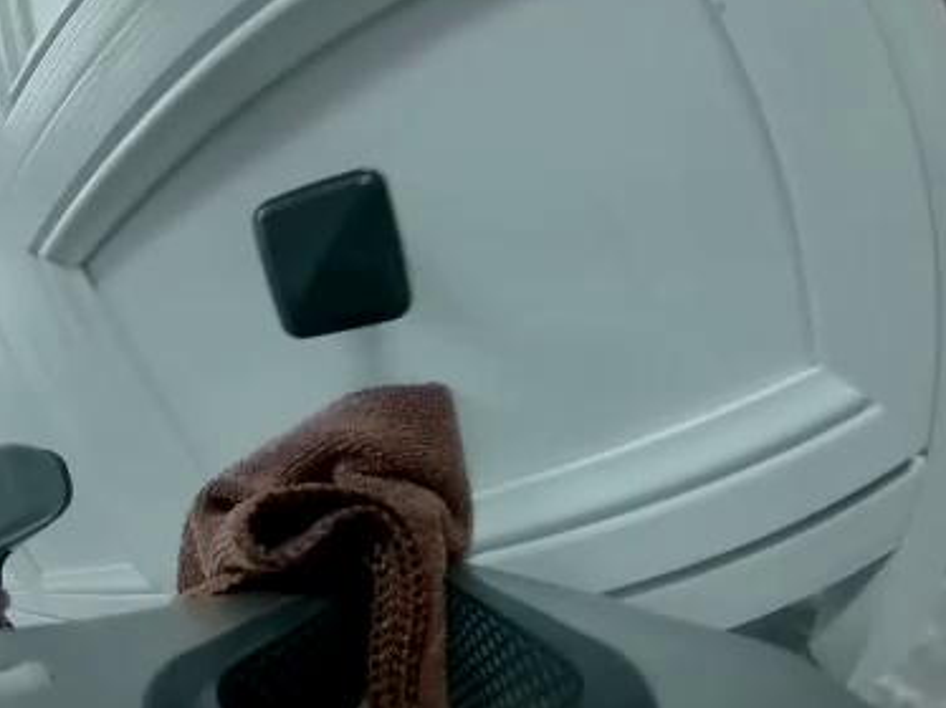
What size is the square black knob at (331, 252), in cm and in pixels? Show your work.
Physical span ≈ 3.1 cm
Edges: (314, 182), (350, 329)
Span in pixels = √((350 − 314)² + (329 − 182)²) = 151 px
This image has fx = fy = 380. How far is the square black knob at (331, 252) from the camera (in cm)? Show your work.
Distance = focal length × physical span ÷ span in pixels = 380 × 3.1 ÷ 151 = 7.8 cm
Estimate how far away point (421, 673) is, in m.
0.090
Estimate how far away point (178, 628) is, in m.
0.061
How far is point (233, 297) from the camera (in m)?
0.101
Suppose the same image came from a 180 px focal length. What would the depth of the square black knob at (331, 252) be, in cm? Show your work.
Distance = focal length × physical span ÷ span in pixels = 180 × 3.1 ÷ 151 = 3.7 cm
